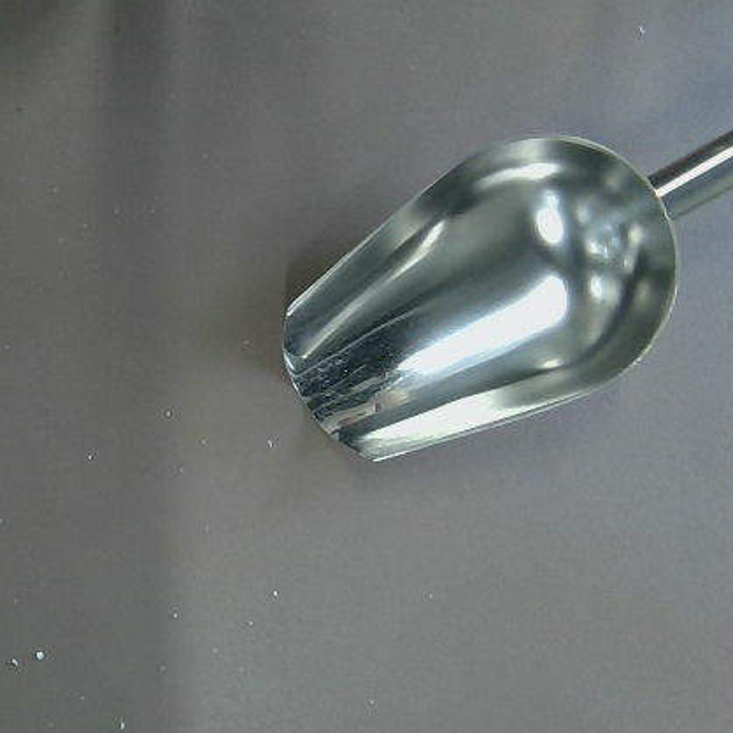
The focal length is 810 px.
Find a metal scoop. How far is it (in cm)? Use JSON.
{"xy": [518, 283], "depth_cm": 30.7}
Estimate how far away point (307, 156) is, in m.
0.329
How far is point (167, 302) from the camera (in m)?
0.333
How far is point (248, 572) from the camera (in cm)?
33.8
